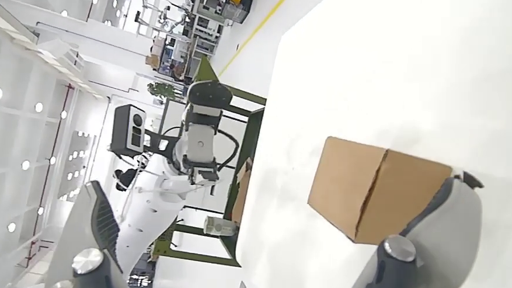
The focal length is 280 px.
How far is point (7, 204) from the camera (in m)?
4.829
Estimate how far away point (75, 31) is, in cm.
447.7
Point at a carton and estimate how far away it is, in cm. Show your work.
Pixel: (376, 189)
Endpoints: (365, 244), (390, 149)
Apparent size = √((390 - 365)² + (244 - 149)²) = 98 px
Actual size ≈ 8.0 cm
Distance from the camera = focal length × actual size / apparent size = 280 × 8.0 / 98 = 22.9 cm
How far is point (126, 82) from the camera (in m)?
5.834
